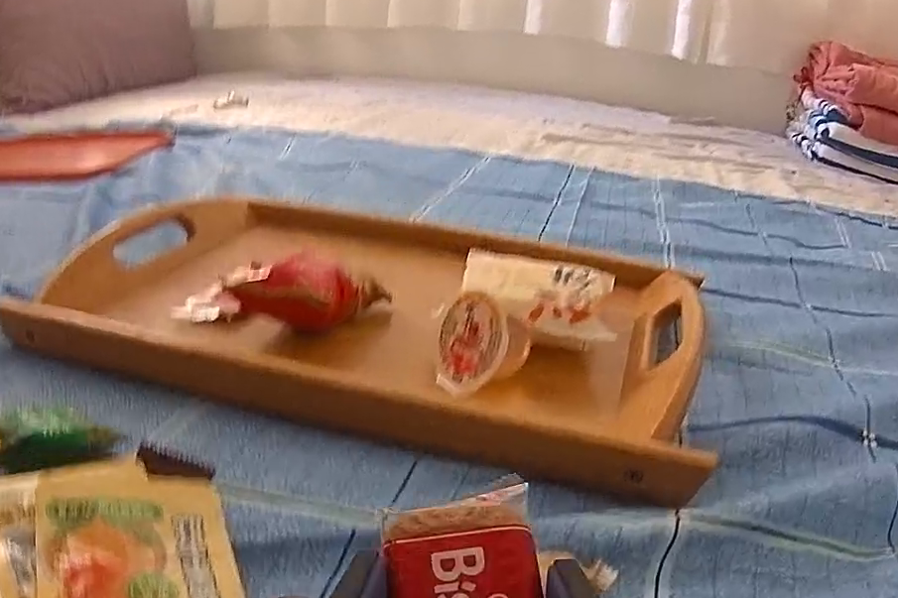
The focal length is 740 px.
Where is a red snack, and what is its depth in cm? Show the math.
Position in the image: (303, 291)
Edge pixels: (295, 328), (316, 256)
Size in pixels = √((316 − 295)² + (328 − 256)²) = 75 px
Real size ≈ 4.0 cm
Depth = focal length × real size ÷ size in pixels = 740 × 4.0 ÷ 75 = 39.5 cm
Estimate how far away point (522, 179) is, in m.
0.803
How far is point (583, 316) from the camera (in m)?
0.374
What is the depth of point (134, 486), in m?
0.232
